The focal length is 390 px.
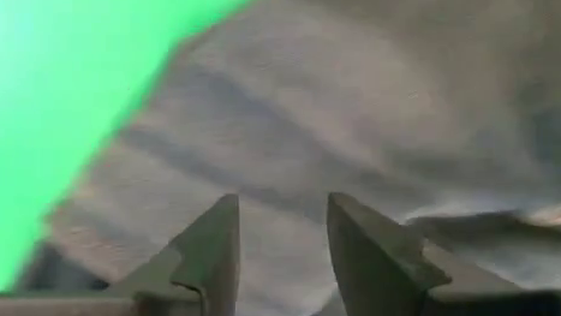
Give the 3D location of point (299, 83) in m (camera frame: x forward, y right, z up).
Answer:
(0.222, 0.010, 0.042)

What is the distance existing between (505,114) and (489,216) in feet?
0.227

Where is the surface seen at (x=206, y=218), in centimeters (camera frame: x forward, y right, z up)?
(8.7, -1.7, -1.4)

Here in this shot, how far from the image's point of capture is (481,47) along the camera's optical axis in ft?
0.757

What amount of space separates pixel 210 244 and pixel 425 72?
19.8 centimetres

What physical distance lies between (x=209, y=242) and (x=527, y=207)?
259 millimetres

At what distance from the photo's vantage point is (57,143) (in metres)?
0.225

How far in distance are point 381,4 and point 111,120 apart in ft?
0.554

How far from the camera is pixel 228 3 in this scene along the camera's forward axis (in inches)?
8.35

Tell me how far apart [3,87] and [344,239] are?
0.711ft

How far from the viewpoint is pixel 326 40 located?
0.713ft

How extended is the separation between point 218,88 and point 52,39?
9.6cm

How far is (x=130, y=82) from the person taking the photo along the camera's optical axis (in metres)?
0.220

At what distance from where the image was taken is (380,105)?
22.9 centimetres

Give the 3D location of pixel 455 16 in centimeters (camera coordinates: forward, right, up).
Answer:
(22.3, 9.6, 7.8)

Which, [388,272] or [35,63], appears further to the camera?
[35,63]

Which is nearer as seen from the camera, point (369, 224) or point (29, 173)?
point (369, 224)

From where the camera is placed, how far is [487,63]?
0.234 meters

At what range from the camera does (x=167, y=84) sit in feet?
0.724

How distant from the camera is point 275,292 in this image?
277mm

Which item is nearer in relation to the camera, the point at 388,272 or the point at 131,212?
the point at 388,272
